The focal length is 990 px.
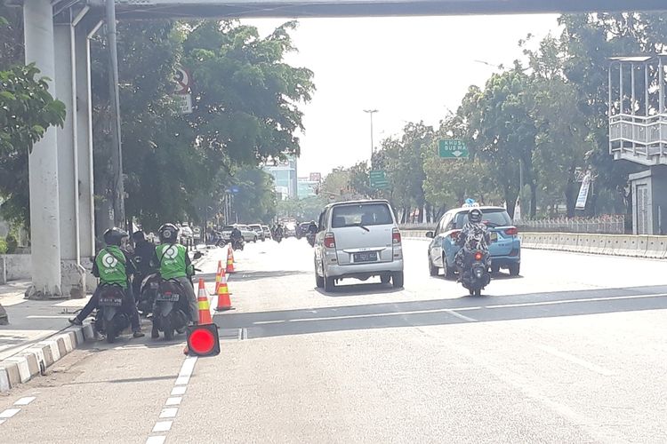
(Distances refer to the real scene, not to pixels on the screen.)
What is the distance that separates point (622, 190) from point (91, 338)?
5020cm

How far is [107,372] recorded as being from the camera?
1206 cm

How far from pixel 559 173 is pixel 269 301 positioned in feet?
160

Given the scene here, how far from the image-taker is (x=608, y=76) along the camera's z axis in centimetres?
5419

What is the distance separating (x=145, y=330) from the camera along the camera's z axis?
659 inches

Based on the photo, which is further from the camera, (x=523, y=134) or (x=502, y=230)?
(x=523, y=134)

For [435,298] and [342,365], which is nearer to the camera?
[342,365]

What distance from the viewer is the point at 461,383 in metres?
9.75

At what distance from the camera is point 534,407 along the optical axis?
841cm

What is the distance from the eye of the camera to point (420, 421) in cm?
802

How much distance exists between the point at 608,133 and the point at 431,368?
47203mm

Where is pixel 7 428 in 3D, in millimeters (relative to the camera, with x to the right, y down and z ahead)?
(-2841, 1802, 8656)

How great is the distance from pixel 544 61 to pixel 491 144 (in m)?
12.8

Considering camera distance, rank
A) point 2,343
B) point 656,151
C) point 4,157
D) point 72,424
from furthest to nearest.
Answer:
point 656,151, point 4,157, point 2,343, point 72,424

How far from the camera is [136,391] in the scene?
10352mm

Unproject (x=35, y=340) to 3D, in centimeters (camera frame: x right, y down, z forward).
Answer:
(-416, 166, 1386)

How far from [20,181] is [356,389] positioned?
765 inches

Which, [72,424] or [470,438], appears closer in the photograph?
[470,438]

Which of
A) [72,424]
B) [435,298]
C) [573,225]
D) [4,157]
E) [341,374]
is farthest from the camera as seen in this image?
[573,225]

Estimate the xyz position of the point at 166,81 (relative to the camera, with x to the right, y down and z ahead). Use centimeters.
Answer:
(-536, -453, 3192)

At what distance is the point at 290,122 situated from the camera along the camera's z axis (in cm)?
3862

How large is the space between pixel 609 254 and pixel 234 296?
1985cm

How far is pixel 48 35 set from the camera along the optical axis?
20.5 metres
